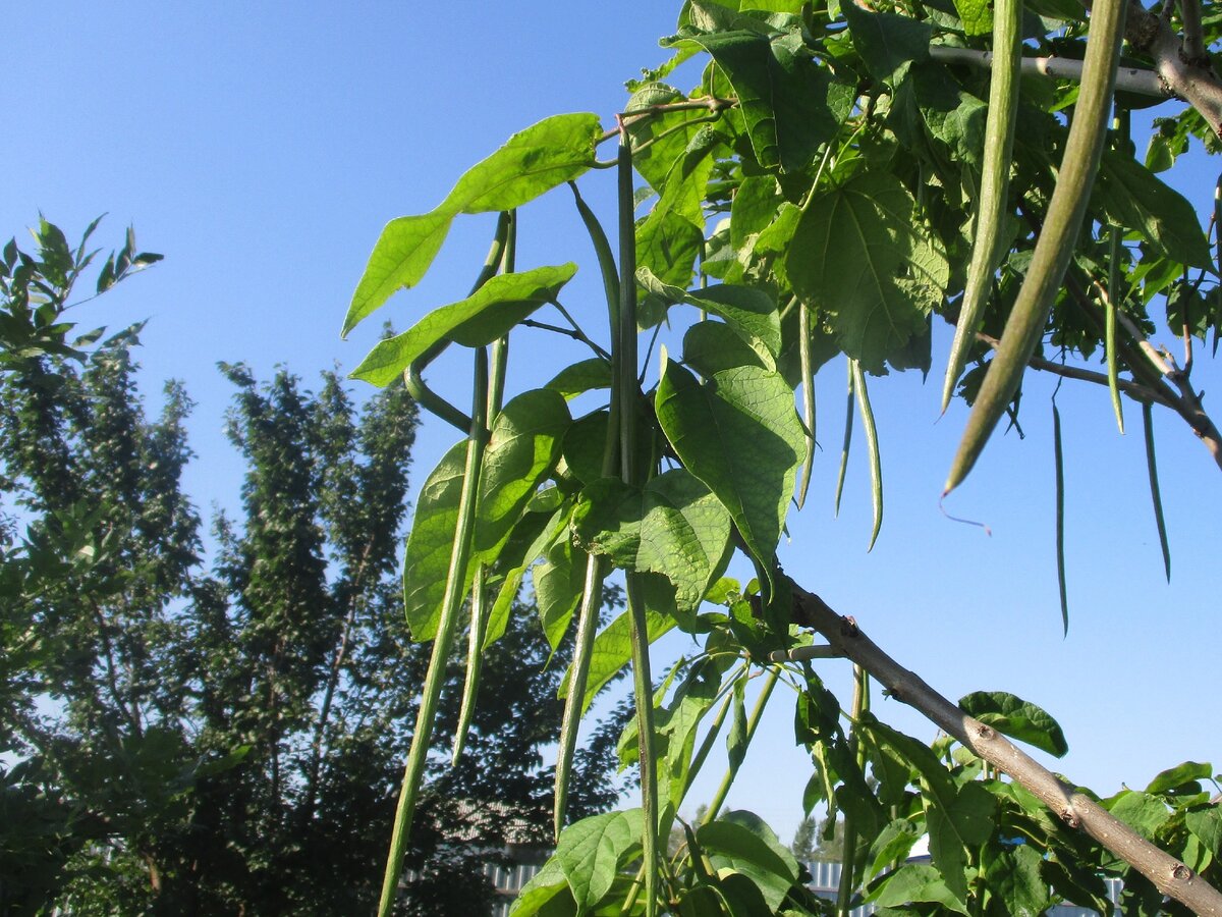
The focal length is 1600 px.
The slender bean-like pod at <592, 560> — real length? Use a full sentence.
Measured along its longest side, the slender bean-like pod at <592, 560> is about 33.1 centimetres.
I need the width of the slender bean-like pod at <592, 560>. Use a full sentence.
Side to side, the width of the slender bean-like pod at <592, 560> is about 0.9 centimetres.
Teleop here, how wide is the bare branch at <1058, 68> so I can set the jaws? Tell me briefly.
The width of the bare branch at <1058, 68> is 1.2 centimetres.
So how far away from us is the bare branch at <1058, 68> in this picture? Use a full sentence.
The bare branch at <1058, 68> is at a depth of 94.0 centimetres.
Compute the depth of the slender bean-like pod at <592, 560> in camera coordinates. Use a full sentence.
Relative to the camera, the slender bean-like pod at <592, 560> sits at a depth of 84.8 centimetres.
